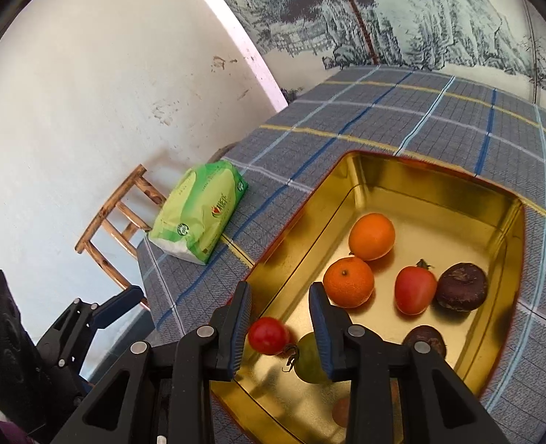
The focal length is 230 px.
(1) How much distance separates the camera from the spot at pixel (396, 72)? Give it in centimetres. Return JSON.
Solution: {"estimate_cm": 39}
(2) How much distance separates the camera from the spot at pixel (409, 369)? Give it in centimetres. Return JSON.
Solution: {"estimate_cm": 5}
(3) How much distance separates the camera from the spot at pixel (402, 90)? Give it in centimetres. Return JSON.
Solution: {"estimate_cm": 33}
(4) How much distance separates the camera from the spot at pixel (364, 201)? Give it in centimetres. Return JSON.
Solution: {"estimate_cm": 22}
